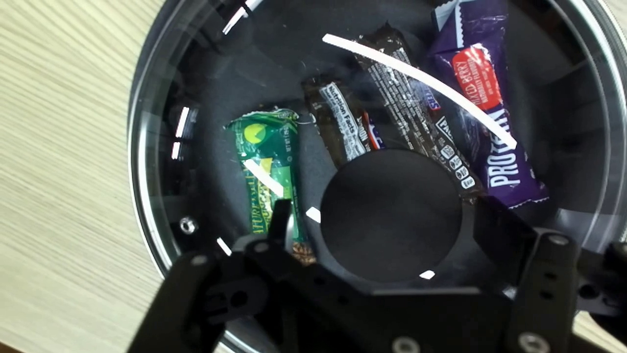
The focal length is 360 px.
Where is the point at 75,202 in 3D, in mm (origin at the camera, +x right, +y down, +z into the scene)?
(-190, 24, 281)

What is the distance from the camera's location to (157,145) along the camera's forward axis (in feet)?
0.690

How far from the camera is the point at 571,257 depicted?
0.100m

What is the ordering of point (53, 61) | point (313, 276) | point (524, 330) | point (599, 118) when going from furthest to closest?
point (53, 61)
point (599, 118)
point (313, 276)
point (524, 330)

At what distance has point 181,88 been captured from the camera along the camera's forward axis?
222 millimetres

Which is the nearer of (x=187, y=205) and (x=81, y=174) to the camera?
(x=187, y=205)

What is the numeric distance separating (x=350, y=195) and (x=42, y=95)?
0.248 metres

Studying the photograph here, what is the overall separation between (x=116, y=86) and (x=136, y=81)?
0.079m

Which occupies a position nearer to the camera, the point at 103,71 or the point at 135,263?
the point at 103,71

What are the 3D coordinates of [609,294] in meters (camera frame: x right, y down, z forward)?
(0.086, 0.036, 0.106)

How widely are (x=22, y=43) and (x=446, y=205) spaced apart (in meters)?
0.296

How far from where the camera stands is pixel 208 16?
198 mm

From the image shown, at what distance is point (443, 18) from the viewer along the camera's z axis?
206mm

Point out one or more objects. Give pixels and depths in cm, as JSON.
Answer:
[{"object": "black knob", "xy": [392, 215], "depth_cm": 14.6}, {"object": "purple wrapper", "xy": [490, 117], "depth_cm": 21.3}]

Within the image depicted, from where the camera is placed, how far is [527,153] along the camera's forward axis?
24.8cm

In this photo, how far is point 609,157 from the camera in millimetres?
203

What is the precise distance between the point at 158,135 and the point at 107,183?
101 mm

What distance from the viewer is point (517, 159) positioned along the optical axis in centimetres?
21.9
